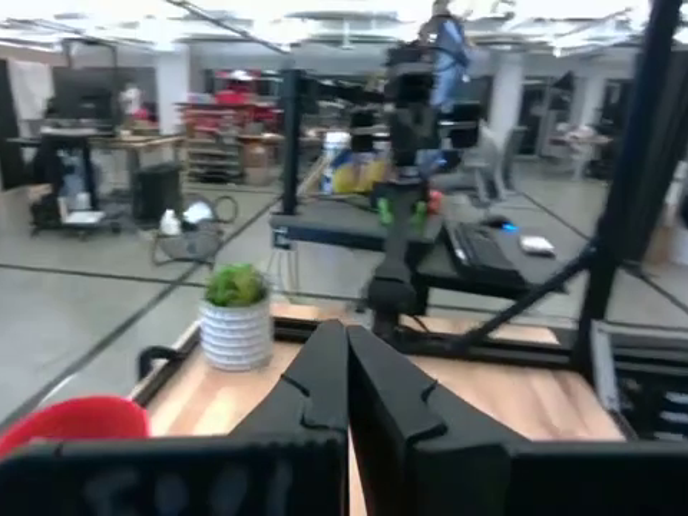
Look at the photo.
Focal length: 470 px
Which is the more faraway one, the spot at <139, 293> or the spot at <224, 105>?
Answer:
the spot at <224, 105>
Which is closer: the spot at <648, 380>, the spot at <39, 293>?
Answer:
the spot at <648, 380>
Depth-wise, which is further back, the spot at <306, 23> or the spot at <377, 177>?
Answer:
the spot at <306, 23>
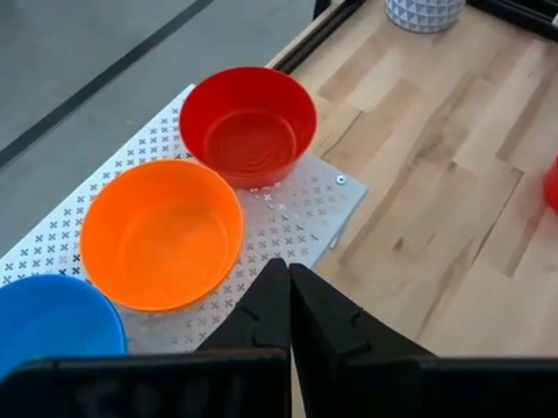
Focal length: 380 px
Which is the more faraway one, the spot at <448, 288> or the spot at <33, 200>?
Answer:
the spot at <33, 200>
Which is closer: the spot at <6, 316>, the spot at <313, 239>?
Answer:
the spot at <6, 316>
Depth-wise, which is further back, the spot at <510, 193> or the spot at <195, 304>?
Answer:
the spot at <510, 193>
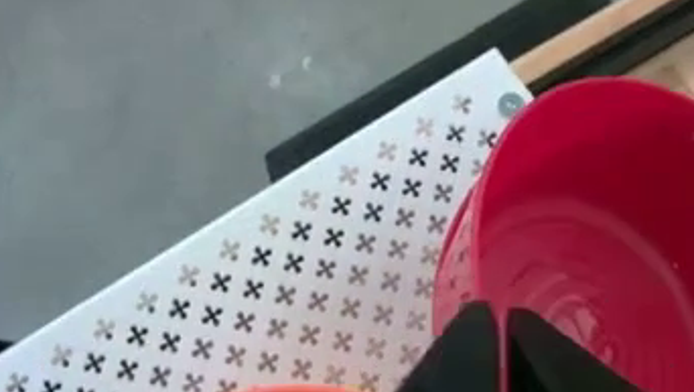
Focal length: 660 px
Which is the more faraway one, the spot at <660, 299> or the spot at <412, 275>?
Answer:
the spot at <412, 275>
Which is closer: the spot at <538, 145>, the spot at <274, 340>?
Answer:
the spot at <538, 145>
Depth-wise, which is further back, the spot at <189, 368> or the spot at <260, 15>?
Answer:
the spot at <260, 15>
